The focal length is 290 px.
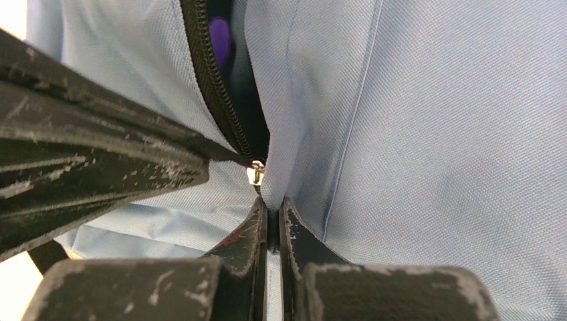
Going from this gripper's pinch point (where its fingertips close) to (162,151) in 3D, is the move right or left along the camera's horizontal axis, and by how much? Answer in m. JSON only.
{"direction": "left", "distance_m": 0.033}

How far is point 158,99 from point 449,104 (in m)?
0.142

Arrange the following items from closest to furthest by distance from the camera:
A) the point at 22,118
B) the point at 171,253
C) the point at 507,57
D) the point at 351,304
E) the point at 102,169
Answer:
the point at 351,304 → the point at 22,118 → the point at 102,169 → the point at 507,57 → the point at 171,253

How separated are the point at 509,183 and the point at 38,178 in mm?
178

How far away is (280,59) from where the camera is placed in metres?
0.141

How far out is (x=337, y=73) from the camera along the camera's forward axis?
14.2 centimetres

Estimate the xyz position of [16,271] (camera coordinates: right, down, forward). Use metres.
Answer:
(-0.258, 0.105, 0.276)

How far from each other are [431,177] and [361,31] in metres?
0.078

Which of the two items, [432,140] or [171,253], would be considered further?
[171,253]

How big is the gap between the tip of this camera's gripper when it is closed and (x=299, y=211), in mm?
18

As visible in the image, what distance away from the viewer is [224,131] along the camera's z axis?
0.403 feet

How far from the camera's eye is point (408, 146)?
0.458ft

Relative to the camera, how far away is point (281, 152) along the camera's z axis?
0.131 m

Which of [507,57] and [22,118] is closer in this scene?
[22,118]

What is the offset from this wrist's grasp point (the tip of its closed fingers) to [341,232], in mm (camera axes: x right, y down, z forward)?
(34, 16, 3)

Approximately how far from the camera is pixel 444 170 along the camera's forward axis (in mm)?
139

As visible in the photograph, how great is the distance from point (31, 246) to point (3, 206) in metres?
0.014

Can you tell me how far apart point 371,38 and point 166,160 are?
10.8 centimetres

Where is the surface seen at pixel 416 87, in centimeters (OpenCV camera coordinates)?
(6.3, -3.5, 13.7)

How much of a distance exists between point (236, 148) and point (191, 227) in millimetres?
81

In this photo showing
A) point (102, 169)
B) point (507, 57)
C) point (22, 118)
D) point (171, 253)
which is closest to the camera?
point (22, 118)

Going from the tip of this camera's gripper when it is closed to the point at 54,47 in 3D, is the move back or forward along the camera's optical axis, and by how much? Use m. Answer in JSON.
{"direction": "forward", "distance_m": 0.032}

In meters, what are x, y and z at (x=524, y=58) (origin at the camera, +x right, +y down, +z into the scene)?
(0.105, -0.045, 0.125)

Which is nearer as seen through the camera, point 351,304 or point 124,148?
point 351,304

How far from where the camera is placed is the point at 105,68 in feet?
0.507

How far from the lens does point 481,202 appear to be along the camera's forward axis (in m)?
0.136

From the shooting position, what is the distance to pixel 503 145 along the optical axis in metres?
0.130
